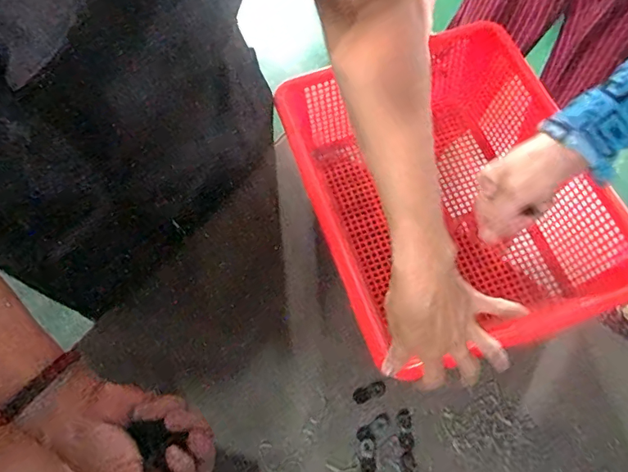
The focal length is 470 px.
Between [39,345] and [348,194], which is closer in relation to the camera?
[39,345]

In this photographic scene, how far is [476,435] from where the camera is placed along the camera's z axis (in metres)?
0.533

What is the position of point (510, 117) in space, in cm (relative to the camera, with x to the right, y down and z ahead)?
(25.6, -15.4, 60.6)

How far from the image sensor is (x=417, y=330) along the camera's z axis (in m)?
0.386

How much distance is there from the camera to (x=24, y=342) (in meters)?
0.338

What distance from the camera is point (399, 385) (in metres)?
0.567

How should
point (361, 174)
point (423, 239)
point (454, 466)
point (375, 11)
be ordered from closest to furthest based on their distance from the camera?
1. point (375, 11)
2. point (423, 239)
3. point (454, 466)
4. point (361, 174)

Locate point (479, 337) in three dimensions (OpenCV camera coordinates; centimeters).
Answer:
(14.5, 8.8, 41.2)

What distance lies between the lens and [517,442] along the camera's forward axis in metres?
0.531

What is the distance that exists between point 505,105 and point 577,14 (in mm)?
283

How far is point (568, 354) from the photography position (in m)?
0.566

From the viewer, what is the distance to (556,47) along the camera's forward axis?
794 mm

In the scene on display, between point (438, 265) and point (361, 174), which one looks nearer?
point (438, 265)

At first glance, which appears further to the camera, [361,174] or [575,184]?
[361,174]

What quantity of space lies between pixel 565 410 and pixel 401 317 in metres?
0.300

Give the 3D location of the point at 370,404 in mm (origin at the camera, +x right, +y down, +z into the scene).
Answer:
(67, 197, 555)

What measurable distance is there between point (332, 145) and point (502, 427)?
1.382ft

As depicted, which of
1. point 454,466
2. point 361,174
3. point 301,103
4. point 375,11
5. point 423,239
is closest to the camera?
point 375,11

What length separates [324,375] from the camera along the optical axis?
56.5 centimetres

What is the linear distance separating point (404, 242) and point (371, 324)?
0.435 ft

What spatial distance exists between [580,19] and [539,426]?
0.621 metres

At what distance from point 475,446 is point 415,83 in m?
0.409

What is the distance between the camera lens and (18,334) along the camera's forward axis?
33.8cm
